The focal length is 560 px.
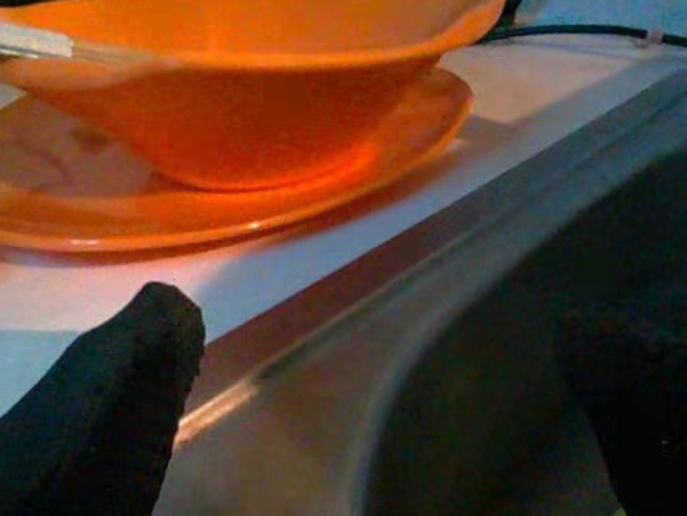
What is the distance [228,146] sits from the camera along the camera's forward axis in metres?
0.18

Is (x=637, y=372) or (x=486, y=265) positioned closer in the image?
(x=637, y=372)

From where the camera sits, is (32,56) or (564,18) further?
(564,18)

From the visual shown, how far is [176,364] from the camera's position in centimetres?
8.8

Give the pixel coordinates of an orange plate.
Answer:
(89,218)

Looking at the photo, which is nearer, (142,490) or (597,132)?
(142,490)

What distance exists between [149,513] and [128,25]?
0.23 meters

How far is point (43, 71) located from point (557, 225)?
6.93 inches

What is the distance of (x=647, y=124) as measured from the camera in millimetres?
272

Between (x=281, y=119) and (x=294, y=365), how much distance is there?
76mm

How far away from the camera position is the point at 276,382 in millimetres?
140

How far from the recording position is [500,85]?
33.0 centimetres

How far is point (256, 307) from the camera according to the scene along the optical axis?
0.551 feet

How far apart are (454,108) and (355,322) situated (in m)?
0.14

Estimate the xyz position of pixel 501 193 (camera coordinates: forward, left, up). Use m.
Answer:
(0.218, -0.062, 0.025)

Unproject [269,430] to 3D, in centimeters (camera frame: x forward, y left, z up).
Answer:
(12.7, 1.7, -4.0)

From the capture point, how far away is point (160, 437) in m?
0.08

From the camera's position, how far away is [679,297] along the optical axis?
0.972ft
